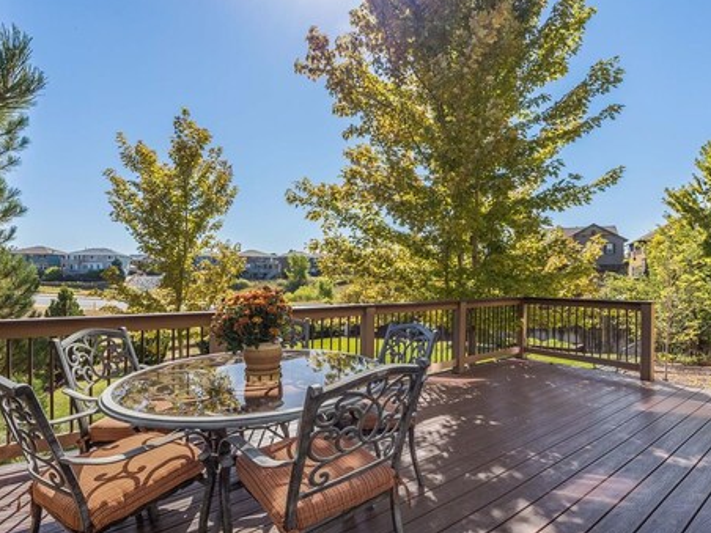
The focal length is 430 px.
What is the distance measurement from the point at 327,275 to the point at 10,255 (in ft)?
14.7

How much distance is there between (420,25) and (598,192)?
351 cm

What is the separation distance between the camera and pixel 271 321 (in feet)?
7.78

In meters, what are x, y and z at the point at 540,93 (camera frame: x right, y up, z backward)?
(2.79, 2.60, -6.32)

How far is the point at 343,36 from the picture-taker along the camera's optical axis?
6520 millimetres

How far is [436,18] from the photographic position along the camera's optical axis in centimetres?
582

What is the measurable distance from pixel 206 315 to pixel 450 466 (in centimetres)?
228

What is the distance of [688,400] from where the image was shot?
172 inches

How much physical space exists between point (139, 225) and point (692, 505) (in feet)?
26.8

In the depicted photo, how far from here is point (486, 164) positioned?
18.5ft

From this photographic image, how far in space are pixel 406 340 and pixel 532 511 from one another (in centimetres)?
134

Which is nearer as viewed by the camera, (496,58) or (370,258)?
(496,58)

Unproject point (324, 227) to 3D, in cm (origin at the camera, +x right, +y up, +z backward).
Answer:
(-48, 63, -687)

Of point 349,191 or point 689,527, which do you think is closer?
point 689,527

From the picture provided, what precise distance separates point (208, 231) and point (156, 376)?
236 inches

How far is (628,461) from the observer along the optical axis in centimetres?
294

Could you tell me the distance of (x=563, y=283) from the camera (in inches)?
254

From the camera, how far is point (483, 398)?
4.49 metres

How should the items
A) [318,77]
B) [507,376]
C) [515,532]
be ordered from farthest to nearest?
[318,77]
[507,376]
[515,532]

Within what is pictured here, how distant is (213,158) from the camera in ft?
26.9

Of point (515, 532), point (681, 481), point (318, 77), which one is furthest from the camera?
point (318, 77)

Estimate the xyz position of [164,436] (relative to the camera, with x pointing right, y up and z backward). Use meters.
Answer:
(-0.96, -0.86, -2.18)

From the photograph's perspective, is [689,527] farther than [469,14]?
No
